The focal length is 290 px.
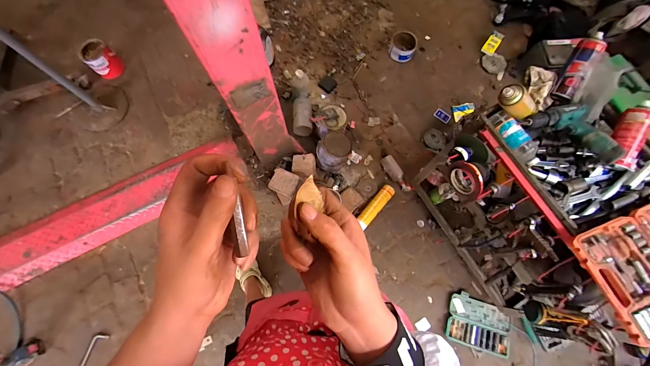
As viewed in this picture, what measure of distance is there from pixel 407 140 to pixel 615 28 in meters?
1.10

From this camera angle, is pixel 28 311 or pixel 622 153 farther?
pixel 28 311

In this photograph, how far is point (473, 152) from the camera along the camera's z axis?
0.80 m

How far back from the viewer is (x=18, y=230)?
143.7 cm

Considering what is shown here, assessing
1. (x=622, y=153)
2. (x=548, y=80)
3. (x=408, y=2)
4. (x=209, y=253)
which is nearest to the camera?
(x=209, y=253)

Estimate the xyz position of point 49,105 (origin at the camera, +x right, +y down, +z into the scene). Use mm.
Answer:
(-1590, -446, 1645)

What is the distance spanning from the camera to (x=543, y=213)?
0.73 meters

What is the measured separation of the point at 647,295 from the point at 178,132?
193.1 centimetres

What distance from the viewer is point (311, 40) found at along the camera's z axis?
1773 mm

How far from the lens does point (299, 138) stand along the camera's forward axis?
1.51 metres

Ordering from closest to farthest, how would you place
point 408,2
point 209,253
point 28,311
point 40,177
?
1. point 209,253
2. point 28,311
3. point 40,177
4. point 408,2

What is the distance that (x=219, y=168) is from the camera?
22.2cm

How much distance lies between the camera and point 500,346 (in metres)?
1.27

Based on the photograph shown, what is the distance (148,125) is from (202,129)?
0.36 meters

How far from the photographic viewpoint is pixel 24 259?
135.1 cm

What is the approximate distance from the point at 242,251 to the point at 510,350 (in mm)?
1547

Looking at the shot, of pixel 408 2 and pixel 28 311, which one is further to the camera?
pixel 408 2

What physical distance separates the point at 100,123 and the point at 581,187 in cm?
214.4

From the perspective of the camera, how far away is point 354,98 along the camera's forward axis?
1.61 m

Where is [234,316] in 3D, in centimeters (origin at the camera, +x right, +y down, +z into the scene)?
(-42.0, 61.8, 132.0)

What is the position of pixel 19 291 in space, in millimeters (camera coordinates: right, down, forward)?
(-1440, 510, 1346)

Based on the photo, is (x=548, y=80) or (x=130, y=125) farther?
(x=130, y=125)

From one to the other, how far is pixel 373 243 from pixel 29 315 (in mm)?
1662
